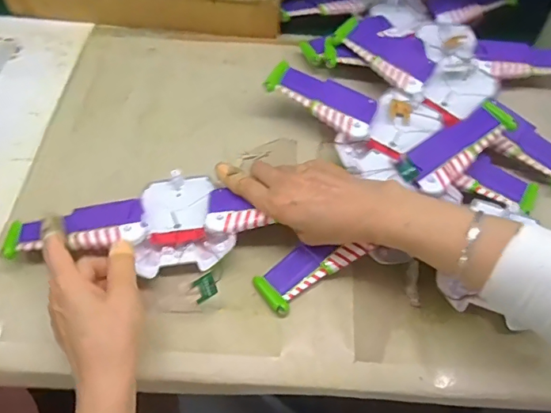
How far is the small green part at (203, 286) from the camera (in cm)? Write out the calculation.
Endpoints: (191, 288), (214, 276)
Real span ≈ 2.1 cm
Apparent span = √((214 - 191)² + (288 - 276)²) = 26 px
Focal length ≈ 470 px
Distance from the camera = focal length · real span / apparent span = 470 · 2.1 / 26 = 38.0 cm
